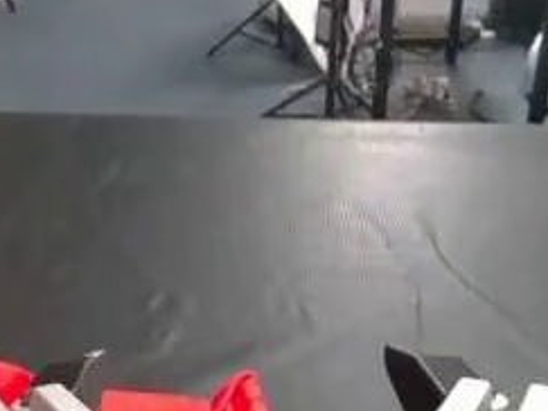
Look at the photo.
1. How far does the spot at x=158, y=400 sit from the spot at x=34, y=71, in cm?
310.0 centimetres
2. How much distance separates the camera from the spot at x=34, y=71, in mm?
3168 millimetres
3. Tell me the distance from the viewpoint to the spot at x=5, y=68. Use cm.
319.7 centimetres
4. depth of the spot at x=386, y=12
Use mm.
2108 millimetres
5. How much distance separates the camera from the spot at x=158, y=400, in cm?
31.2 centimetres
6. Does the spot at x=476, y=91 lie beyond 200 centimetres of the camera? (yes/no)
yes
